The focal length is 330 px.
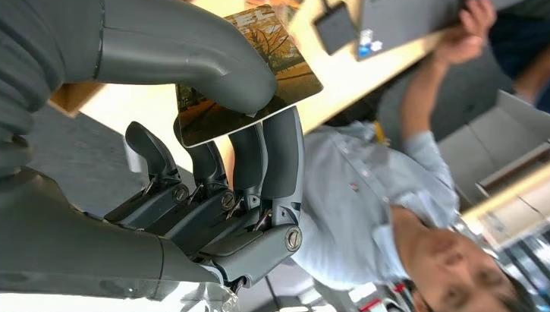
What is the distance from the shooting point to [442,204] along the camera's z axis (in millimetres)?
679

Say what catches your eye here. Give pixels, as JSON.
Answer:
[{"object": "card", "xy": [295, 80]}]

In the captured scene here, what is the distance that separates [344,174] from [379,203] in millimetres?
96

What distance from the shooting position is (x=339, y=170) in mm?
714

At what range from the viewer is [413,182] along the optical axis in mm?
690

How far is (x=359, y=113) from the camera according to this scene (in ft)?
2.63

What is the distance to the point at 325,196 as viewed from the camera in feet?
2.26

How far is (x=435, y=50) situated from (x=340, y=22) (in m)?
0.25

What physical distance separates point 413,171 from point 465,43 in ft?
0.92

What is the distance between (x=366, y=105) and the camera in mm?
780

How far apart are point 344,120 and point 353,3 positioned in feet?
1.20

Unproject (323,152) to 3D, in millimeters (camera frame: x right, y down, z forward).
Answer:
(111, -8, 740)

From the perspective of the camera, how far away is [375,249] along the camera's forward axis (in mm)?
627

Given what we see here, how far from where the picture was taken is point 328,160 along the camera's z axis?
728 millimetres

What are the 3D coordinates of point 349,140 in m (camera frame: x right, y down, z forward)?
(0.178, -0.038, 0.775)
